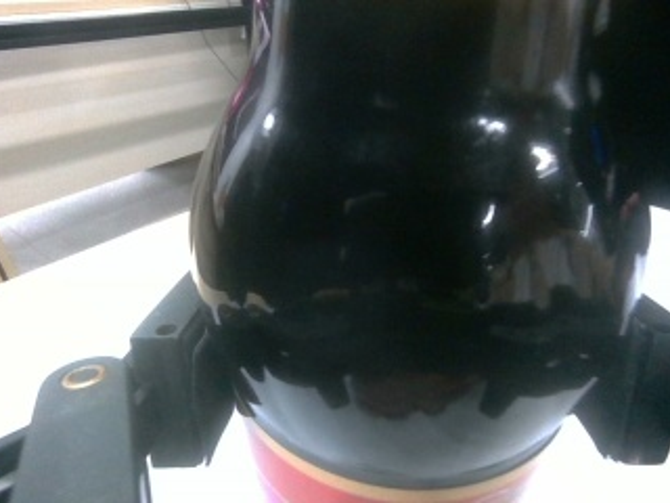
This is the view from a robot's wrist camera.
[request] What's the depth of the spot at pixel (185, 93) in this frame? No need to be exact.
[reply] About 153 cm from the camera.
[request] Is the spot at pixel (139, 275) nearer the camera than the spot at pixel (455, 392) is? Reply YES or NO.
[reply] NO
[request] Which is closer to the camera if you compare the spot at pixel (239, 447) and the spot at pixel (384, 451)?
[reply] Should be the spot at pixel (384, 451).
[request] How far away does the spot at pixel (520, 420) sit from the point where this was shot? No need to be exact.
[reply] It's about 6 cm away.
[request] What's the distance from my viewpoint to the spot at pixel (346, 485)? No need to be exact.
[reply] Approximately 8 cm.
